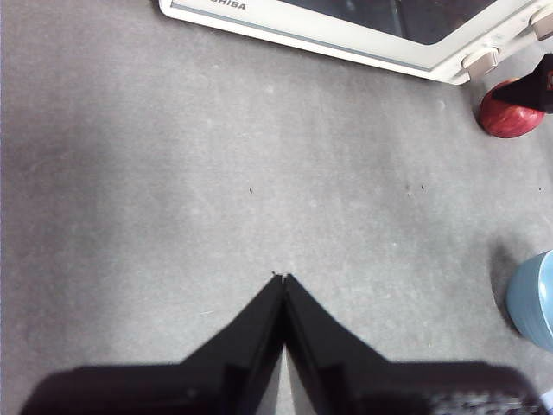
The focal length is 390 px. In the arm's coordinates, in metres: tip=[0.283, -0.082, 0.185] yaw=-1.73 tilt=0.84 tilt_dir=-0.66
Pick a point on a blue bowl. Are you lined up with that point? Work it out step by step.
Blue bowl: at (530, 284)
Where the gripper would land if it went straight down: (167, 322)
Gap right in the picture ≈ 0.375 m
Gap up in the picture ≈ 0.048 m
Picture right, in the arm's axes = (cos(yaw), sin(yaw)) = (cos(-1.73), sin(-1.73)) = (-0.159, -0.987)
Picture up, in the arm's axes = (-sin(yaw), cos(yaw)) = (0.987, -0.159)
Move = gap right × picture right + gap up × picture up = 0.375 × (-0.159, -0.987) + 0.048 × (0.987, -0.159) = (-0.012, -0.378) m
New position = tip + move = (0.283, -0.082) + (-0.012, -0.378) = (0.271, -0.460) m
Distance to move = √((-0.012)² + (-0.378)²) = 0.378 m
Lined up (within 0.02 m)? 0.378 ≥ 0.02, so no
